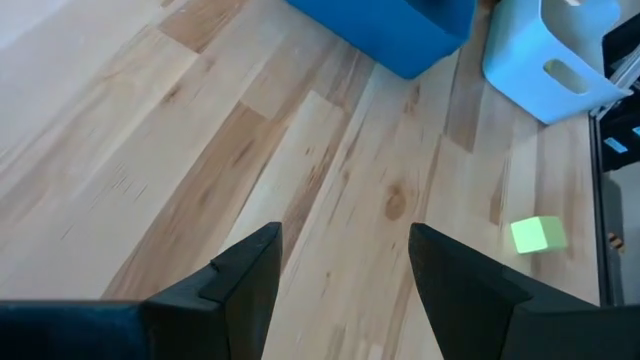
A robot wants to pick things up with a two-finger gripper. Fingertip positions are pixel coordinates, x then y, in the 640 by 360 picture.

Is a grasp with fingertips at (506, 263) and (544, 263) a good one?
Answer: No

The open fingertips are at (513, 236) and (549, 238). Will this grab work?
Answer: Yes

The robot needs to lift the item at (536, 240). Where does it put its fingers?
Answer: [[511, 210], [548, 266]]

